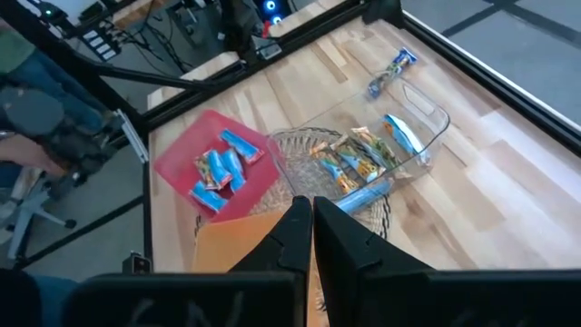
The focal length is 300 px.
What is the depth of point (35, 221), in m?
2.202
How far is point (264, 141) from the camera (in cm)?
58.1
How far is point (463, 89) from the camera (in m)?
0.557
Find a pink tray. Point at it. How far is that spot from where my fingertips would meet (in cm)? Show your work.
Where the fingertips would meet: pixel (317, 212), depth ≈ 10.9 cm
Pink tray: pixel (198, 140), depth ≈ 69.9 cm
Ahead = object depth - fingertip depth = 69.9 - 10.9 = 59.0 cm
Right of the fingertips ≈ -22.4 cm
Down from the fingertips ≈ -6.9 cm
Straight-line distance = sqrt(ahead^2 + right^2 + down^2) = sqrt(59.0^2 + (-22.4)^2 + (-6.9)^2) = 63.5 cm
